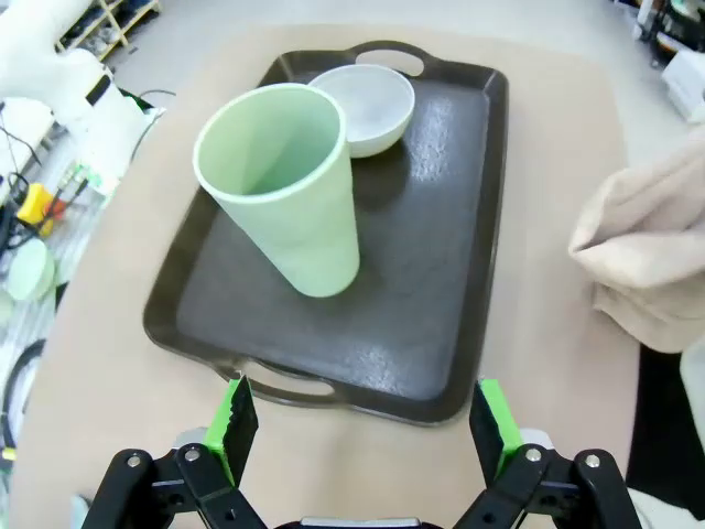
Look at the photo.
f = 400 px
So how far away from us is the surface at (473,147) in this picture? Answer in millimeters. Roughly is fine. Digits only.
379

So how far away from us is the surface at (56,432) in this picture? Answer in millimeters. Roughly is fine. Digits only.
312

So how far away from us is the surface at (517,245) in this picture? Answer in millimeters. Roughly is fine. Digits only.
330

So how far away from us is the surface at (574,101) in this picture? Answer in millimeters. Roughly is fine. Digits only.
394

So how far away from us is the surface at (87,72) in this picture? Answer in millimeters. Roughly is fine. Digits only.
452

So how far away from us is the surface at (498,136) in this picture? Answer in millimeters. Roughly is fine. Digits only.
369

